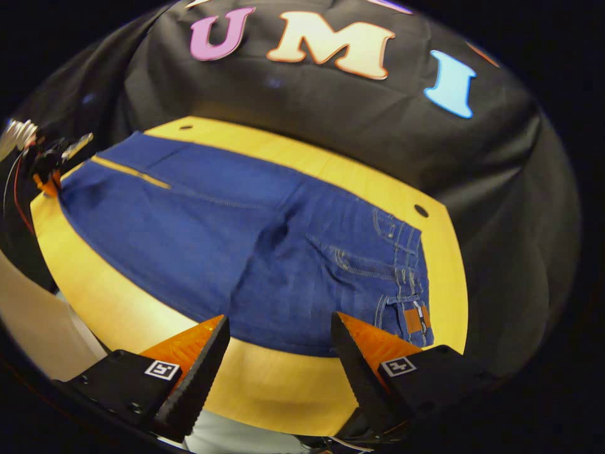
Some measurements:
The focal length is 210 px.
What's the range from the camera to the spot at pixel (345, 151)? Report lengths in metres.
0.717 m

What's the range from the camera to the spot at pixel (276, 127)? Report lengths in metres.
0.709 m

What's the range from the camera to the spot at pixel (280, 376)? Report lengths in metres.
0.170 m

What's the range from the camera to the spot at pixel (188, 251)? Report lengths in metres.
0.253 m

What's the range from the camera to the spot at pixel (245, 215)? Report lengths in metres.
0.331 m

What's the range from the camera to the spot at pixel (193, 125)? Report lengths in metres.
0.663 m

